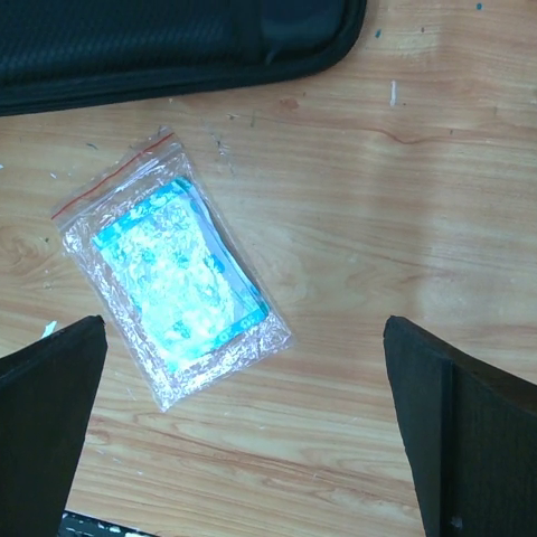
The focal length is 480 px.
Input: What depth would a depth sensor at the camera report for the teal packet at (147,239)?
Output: That's 10.3 inches.
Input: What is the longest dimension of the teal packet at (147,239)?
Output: That's around 5.1 inches.
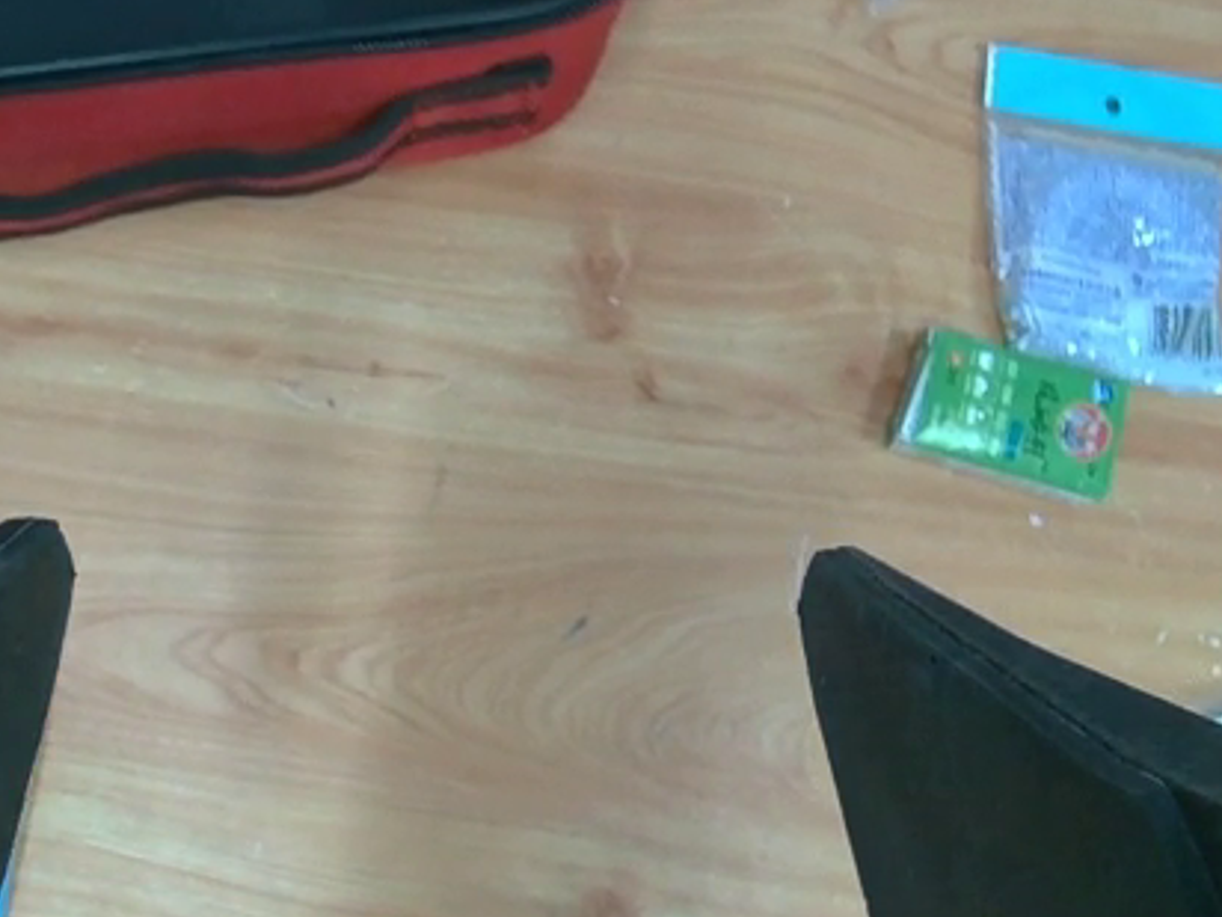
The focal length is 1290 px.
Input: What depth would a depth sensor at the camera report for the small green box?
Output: That's 13.6 inches.
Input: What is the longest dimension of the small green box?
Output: That's around 2.3 inches.
